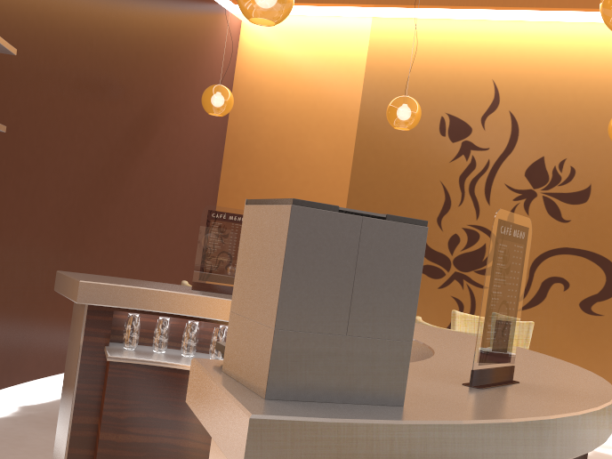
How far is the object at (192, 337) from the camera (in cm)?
361.2
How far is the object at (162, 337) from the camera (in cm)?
349.8
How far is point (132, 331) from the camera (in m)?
3.438
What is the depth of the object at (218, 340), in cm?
349.0
